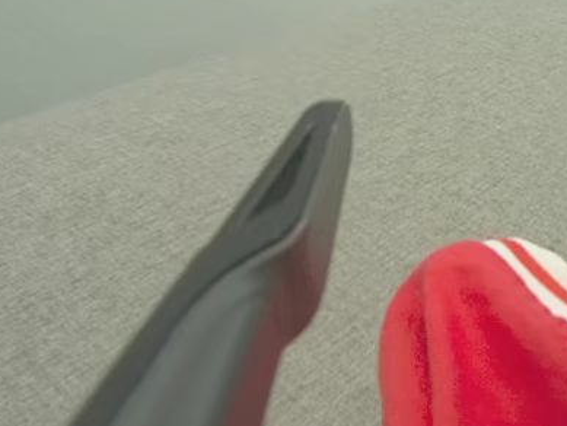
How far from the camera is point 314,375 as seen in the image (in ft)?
0.65

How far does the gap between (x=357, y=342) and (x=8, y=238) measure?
0.12m

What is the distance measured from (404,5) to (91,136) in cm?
21.6

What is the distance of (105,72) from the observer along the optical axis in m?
0.66

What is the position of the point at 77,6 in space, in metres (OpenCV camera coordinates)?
(-0.165, -0.169, 0.618)

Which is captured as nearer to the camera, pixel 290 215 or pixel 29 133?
pixel 290 215

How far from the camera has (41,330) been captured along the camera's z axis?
0.709ft

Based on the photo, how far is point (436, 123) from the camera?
0.30 metres

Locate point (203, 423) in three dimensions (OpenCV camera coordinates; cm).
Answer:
(-0.6, 1.8, 6.9)

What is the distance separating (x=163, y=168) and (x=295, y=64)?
10.5cm

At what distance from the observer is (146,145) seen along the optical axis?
11.58 inches

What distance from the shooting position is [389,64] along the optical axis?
1.147ft

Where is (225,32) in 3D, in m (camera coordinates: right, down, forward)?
(-0.058, -0.176, 0.717)

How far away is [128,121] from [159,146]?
25 mm

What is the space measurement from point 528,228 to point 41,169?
0.573ft

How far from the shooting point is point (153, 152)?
0.952 ft

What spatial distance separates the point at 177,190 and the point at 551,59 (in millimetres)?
207

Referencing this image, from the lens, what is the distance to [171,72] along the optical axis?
0.35 metres

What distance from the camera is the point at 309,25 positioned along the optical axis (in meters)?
0.78
